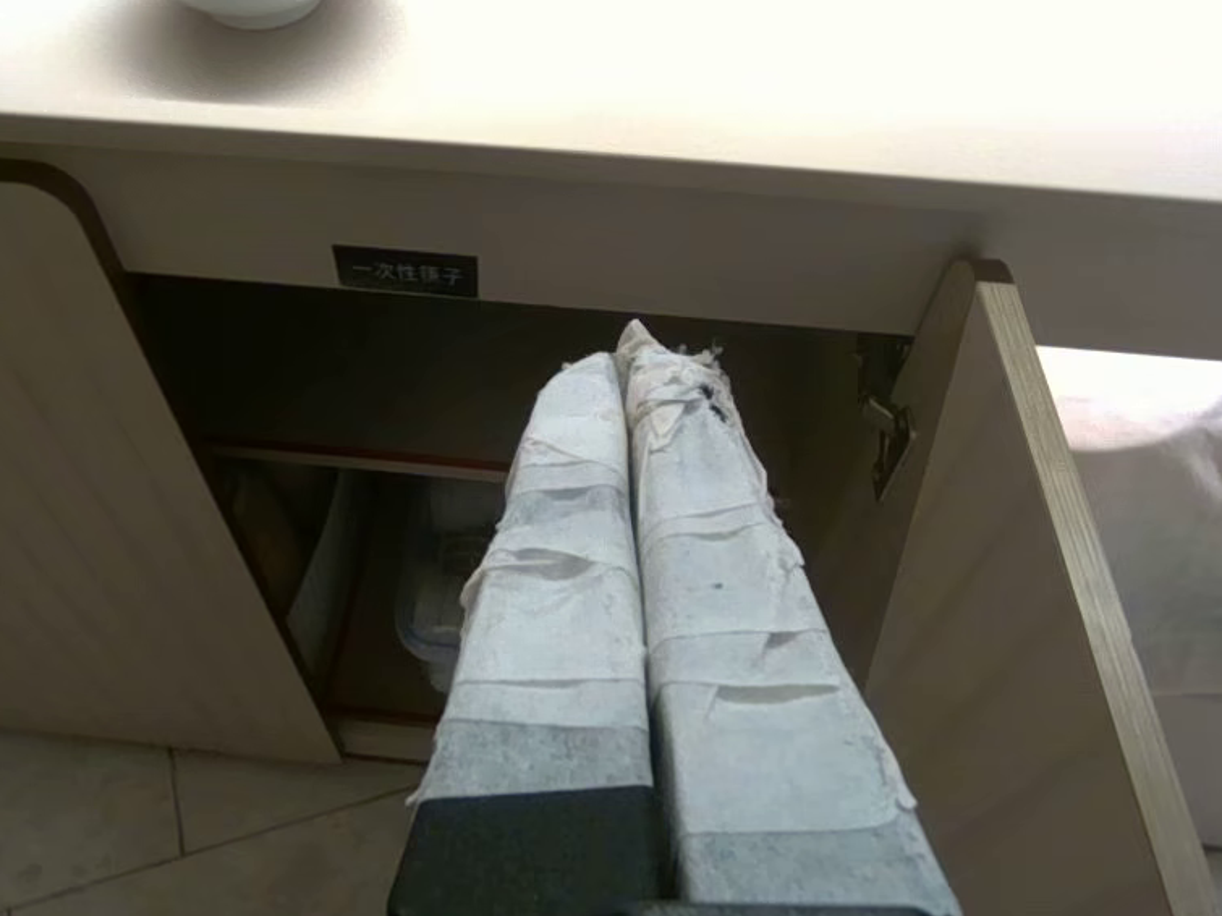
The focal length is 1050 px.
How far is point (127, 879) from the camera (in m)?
1.12
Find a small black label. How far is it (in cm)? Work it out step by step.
Pixel: (407, 271)
Endpoints: (336, 266), (478, 277)
Size in the image = √((478 − 336)² + (277 − 266)²) = 142 px
Real size ≈ 6.9 cm
Distance from the camera = focal length × real size / size in the image = 1050 × 6.9 / 142 = 51.0 cm
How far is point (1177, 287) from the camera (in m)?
0.46
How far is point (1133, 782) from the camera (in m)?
0.33
